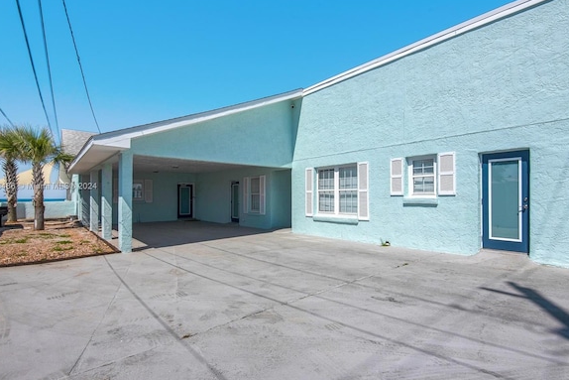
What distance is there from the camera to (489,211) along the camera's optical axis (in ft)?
24.7

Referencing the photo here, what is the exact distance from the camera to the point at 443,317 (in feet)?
13.9

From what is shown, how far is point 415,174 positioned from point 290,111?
19.2 ft

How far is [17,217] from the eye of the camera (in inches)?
817

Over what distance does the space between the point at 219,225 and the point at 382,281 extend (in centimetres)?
1154

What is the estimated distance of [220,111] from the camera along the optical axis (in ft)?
34.5

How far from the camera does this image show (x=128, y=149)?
8.99 meters

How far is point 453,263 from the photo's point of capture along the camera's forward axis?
7169mm

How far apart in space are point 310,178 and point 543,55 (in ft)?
24.3

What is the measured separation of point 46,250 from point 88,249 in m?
1.05

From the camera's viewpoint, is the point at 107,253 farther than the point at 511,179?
Yes

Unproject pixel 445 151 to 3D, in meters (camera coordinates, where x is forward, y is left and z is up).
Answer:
(8.17, -3.91, 0.94)

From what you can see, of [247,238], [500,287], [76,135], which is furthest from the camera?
[76,135]

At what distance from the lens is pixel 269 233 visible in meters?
13.2

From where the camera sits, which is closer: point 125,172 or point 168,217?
point 125,172

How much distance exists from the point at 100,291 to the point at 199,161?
5.72m

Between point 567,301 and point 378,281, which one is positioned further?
point 378,281

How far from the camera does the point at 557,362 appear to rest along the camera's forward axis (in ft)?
10.2

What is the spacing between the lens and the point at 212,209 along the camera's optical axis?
18453 millimetres

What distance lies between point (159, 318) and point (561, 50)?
8421mm

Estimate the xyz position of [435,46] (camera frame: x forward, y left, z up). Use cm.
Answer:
(839, -378, 359)

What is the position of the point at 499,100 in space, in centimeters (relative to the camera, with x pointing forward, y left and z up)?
(724, -464, 193)

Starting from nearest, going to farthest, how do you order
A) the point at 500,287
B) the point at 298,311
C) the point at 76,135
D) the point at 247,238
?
1. the point at 298,311
2. the point at 500,287
3. the point at 247,238
4. the point at 76,135
